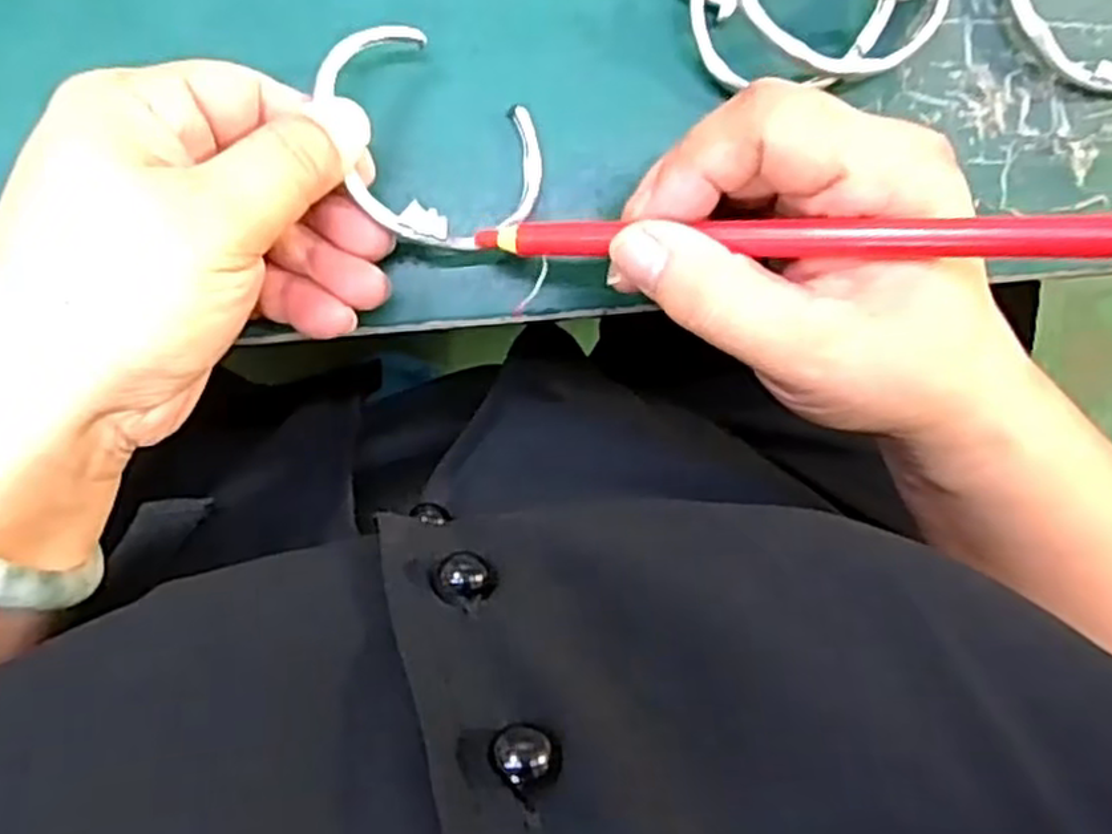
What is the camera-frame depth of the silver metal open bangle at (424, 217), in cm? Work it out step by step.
Opposite edges: (319, 66), (526, 219)
Actual size across the view ≈ 7.1 cm
Size in the image = √((526 − 319)² + (219 − 66)²) = 257 px
Focal length ≈ 890 px
Depth = focal length × actual size ÷ size in the image = 890 × 7.1 ÷ 257 = 24.6 cm
